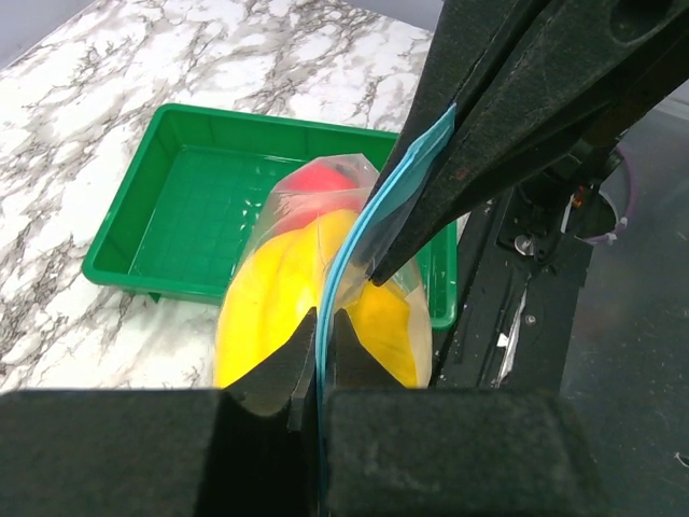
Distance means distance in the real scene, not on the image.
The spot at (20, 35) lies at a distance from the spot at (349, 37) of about 50.5 centimeters.
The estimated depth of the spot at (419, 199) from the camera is 10.4 centimeters.
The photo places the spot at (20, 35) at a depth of 63.5 centimeters.
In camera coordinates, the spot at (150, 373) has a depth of 42.7 centimeters.
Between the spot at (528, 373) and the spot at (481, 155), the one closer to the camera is the spot at (481, 155).
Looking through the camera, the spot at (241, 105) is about 61.3 centimeters away.
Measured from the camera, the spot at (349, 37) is 70.5 centimeters away.
